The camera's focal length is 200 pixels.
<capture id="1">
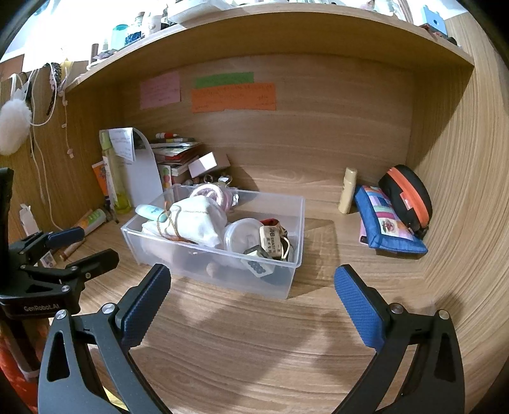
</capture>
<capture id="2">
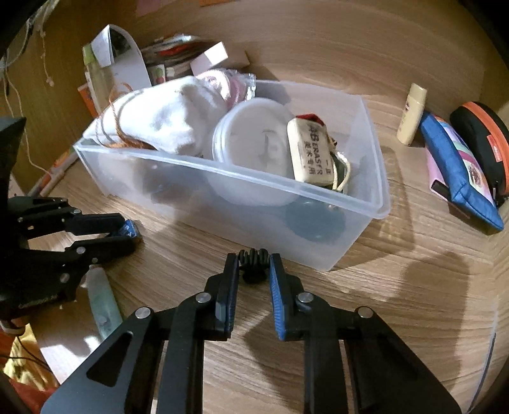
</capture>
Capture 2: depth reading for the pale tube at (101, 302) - 10.1 cm
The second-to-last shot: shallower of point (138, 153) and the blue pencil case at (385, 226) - the blue pencil case at (385, 226)
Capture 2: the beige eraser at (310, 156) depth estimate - 10.3 cm
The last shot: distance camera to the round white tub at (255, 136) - 10.2 cm
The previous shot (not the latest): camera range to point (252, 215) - 37.2 cm
